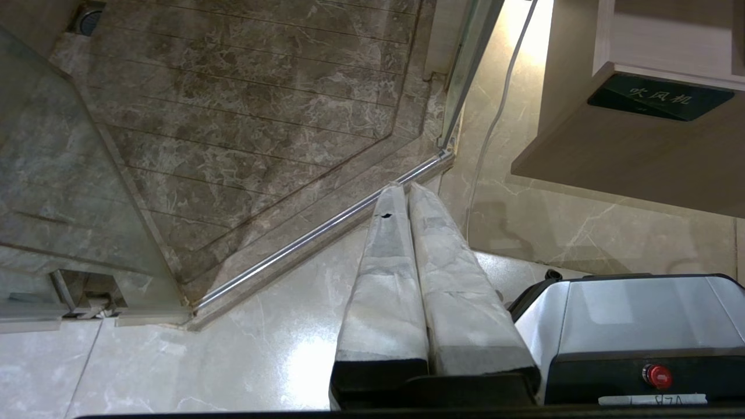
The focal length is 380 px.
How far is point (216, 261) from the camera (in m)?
0.656
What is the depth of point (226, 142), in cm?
71.6
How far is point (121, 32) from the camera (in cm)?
78.3
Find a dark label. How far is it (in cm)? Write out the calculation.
Position in the image: (660, 96)
Opposite edges: (598, 88), (716, 107)
Size in the image = √((716 - 598)² + (107 - 88)²) = 120 px
Real size ≈ 9.5 cm
Distance from the camera = focal length × real size / size in the image = 380 × 9.5 / 120 = 30.1 cm
